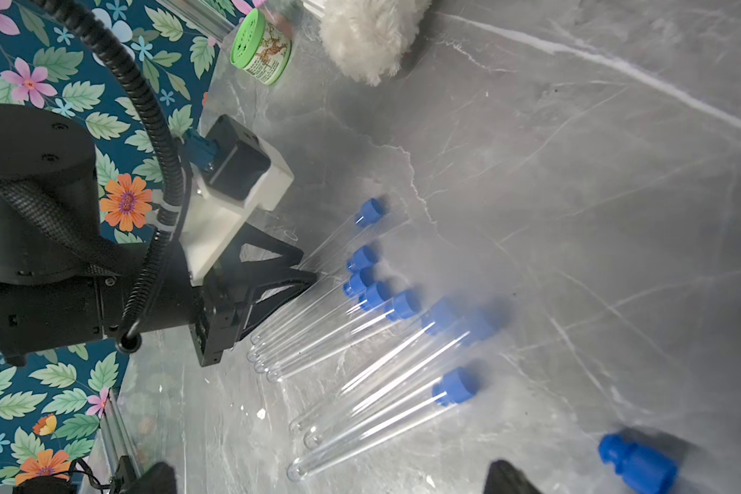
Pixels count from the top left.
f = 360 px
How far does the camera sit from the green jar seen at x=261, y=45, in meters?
About 0.436 m.

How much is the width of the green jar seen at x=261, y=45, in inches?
The green jar seen at x=261, y=45: about 2.7 in.

